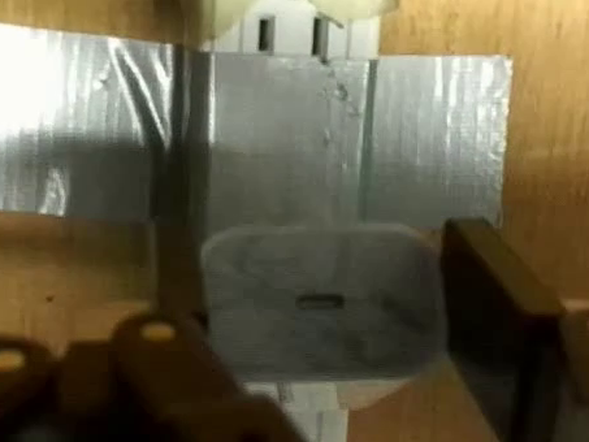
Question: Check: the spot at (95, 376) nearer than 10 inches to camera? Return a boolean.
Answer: True

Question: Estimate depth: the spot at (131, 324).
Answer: ~4.9 inches

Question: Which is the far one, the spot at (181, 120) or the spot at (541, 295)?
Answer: The spot at (181, 120)

